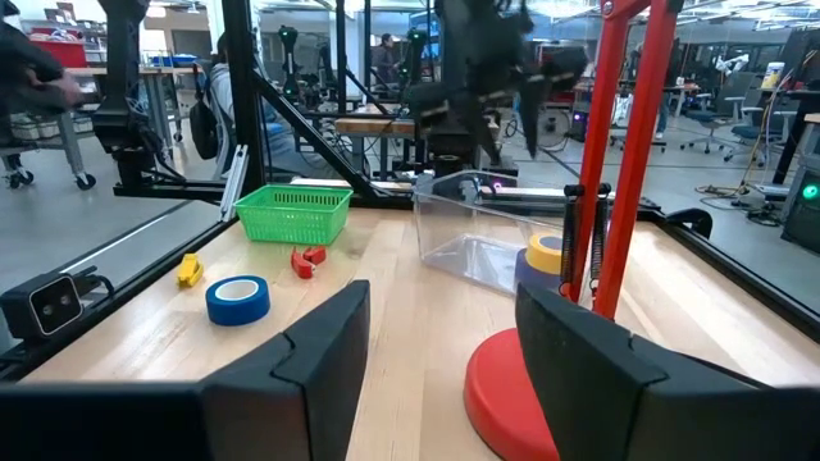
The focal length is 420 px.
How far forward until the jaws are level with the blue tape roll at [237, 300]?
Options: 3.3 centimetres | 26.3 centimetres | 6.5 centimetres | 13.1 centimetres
26.3 centimetres

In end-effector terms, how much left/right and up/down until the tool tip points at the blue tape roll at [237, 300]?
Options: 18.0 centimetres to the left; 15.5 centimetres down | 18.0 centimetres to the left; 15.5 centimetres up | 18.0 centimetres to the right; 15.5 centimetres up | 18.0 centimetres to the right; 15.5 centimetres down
18.0 centimetres to the left; 15.5 centimetres down

